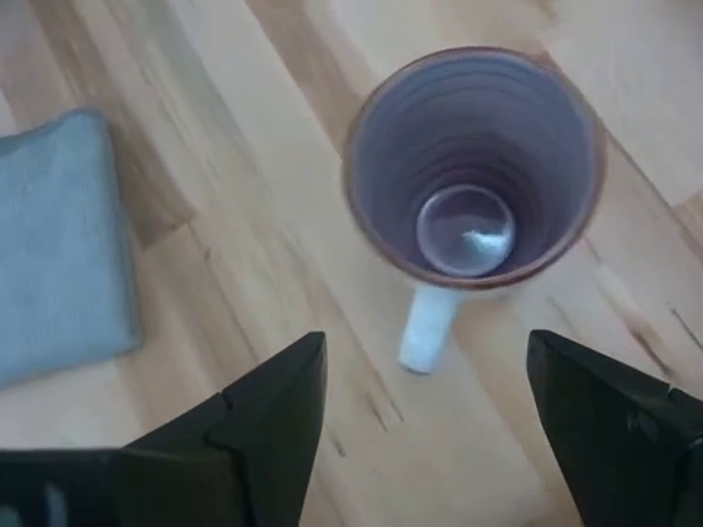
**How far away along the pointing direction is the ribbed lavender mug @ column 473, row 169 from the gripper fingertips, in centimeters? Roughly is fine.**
14

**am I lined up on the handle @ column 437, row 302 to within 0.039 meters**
Yes

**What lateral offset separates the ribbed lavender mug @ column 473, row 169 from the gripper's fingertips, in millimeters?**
34 right

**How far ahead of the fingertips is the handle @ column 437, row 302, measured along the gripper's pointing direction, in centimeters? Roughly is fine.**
6

